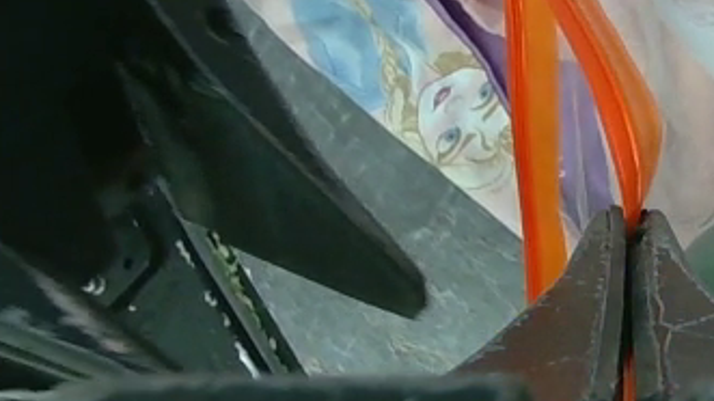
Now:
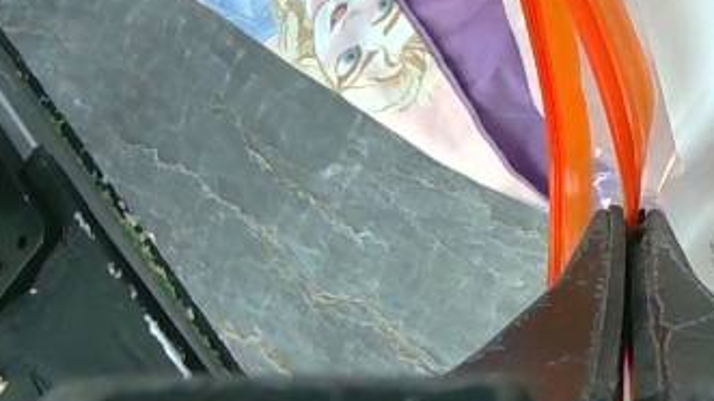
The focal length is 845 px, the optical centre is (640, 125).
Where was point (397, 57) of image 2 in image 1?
[493, 142]
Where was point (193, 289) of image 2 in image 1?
[283, 324]
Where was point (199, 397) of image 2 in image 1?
on the gripper
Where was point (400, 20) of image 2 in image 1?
[497, 109]
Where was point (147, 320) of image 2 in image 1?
[237, 347]
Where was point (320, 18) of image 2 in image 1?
[424, 97]
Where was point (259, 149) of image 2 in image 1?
hidden
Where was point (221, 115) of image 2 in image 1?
hidden
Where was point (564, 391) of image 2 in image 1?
on the gripper
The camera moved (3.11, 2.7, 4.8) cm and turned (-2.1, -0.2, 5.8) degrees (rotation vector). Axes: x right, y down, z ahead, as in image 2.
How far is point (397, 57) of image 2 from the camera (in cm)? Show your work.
Match in image 1: (493, 142)
Lens distortion: small
With the camera's turn undone = (493, 142) rotated by (2.1, 0.2, -5.8) degrees = (497, 126)
Shift in x = 497 − 397 = 100 px
Pixels from centre = 497 − 640 = -143 px
Depth = (focal length × move right − pixels from centre × move ahead) / shift = (845 × 3.11 − (-143) × 4.8) / 100 = (2627.95 − (-686.4)) / 100 = 3314.35 / 100 = 33.1 cm
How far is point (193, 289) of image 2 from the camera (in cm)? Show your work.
Match in image 1: (283, 324)
Lens distortion: small
With the camera's turn undone = (283, 324) rotated by (2.1, 0.2, -5.8) degrees = (310, 326)
Shift in x = 310 − 193 = 117 px
Pixels from centre = 310 − 640 = -330 px
Depth = (focal length × move right − pixels from centre × move ahead) / shift = (845 × 3.11 − (-330) × 4.8) / 117 = (2627.95 − (-1584)) / 117 = 4211.95 / 117 = 36.0 cm
